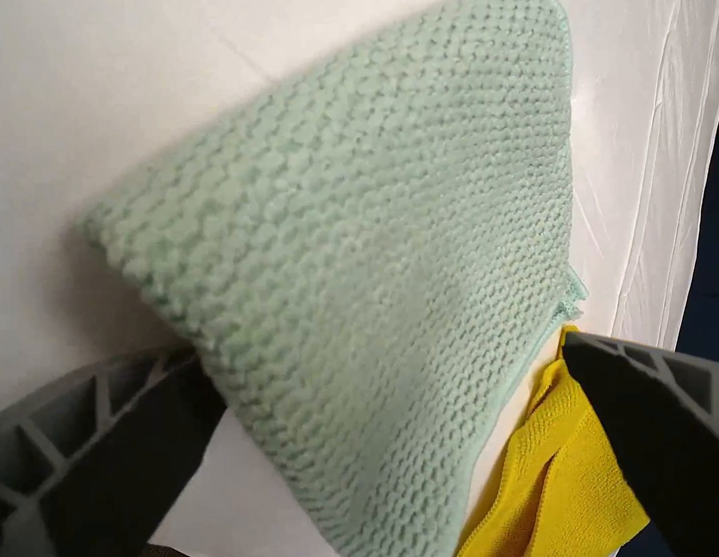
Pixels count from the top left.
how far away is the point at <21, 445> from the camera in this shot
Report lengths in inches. 2.8 in.
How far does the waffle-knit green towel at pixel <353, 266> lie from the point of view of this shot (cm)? 11.7 cm or so.
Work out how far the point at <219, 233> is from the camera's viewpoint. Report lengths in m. The point at <219, 233> sits about 0.092 m away.
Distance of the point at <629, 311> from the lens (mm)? It's about 373 mm away.
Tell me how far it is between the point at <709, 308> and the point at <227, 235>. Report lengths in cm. My estimate is 165.9 cm.
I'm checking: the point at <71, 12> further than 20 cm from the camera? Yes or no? No.
